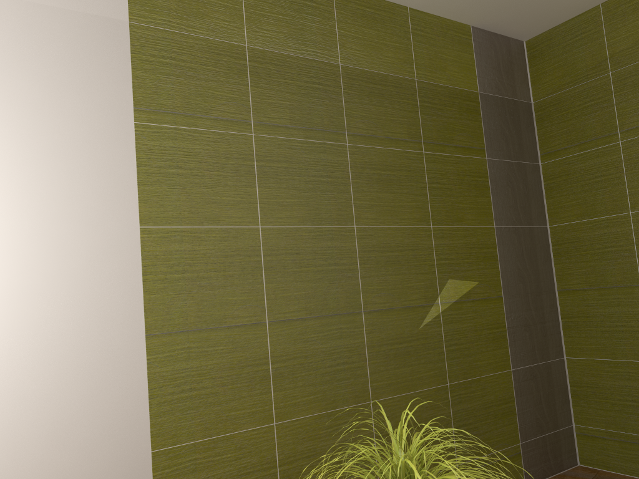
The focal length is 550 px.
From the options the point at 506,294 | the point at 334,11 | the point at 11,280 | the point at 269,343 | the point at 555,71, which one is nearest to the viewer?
the point at 11,280

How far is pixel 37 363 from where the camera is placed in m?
1.87

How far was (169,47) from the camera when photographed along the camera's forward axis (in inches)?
90.2

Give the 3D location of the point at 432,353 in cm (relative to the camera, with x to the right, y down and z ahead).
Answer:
(59, 59, 288)

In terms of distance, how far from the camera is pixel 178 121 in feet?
7.45

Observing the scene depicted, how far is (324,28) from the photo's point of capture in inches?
109

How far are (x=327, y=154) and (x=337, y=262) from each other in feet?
1.72

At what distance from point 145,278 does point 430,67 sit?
202cm

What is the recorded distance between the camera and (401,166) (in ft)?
9.61

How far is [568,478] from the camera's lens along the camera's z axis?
3230mm

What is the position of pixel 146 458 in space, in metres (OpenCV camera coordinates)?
(-0.63, 0.80, 2.03)

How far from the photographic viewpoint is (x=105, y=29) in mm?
2154

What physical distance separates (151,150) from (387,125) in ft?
4.19

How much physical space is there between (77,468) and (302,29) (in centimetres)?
211

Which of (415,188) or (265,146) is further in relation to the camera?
(415,188)

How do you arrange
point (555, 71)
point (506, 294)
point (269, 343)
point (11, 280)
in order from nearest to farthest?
1. point (11, 280)
2. point (269, 343)
3. point (506, 294)
4. point (555, 71)

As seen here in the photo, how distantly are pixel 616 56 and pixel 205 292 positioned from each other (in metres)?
2.70

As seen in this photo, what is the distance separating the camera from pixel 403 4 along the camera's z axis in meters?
3.09

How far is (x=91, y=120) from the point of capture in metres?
2.08

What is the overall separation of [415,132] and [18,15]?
6.30 ft

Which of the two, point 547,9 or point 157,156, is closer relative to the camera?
point 157,156

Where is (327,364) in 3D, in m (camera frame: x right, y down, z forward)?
(0.04, 0.57, 2.51)
